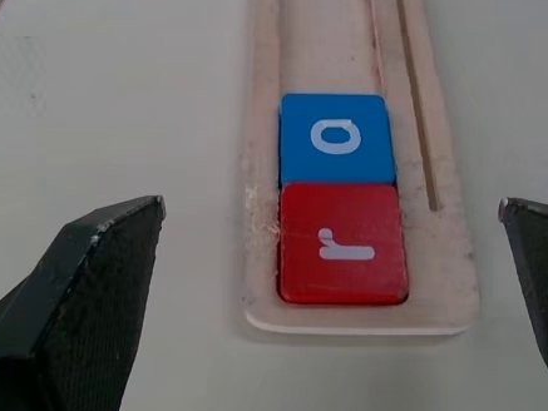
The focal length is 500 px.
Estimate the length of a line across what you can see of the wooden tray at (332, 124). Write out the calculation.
Actual span ≈ 5.9 cm
Endpoints: (247, 124), (447, 124)
Span in the image = 447 − 247 = 200 px
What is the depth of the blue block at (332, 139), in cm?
14.1
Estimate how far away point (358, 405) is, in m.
0.110
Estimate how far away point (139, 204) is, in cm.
9.1
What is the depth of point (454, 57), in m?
0.164
